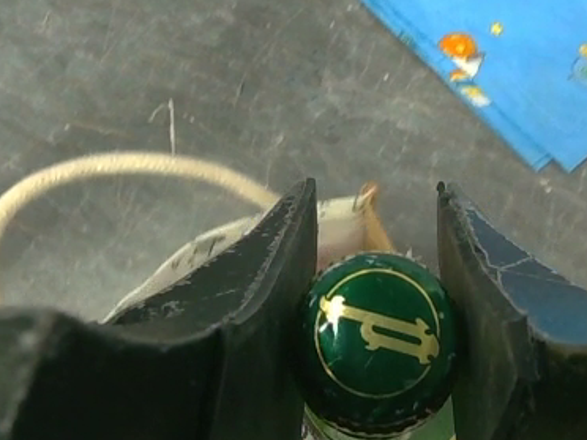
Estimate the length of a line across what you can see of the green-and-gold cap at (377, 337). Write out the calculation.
True size: about 2.9 cm
Opposite edges: (366, 434), (388, 254)
Size in pixels = sqrt((388 - 366)^2 + (434 - 254)^2) = 181 px
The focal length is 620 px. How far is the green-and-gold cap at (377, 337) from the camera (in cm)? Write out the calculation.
Depth = focal length * true size / size in pixels = 620 * 2.9 / 181 = 9.9 cm
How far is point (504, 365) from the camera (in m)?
0.06
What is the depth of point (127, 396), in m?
0.04
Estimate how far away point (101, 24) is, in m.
0.56
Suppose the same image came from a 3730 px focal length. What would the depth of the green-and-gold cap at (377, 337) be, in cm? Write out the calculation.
Depth = focal length * true size / size in pixels = 3730 * 2.9 / 181 = 59.8 cm
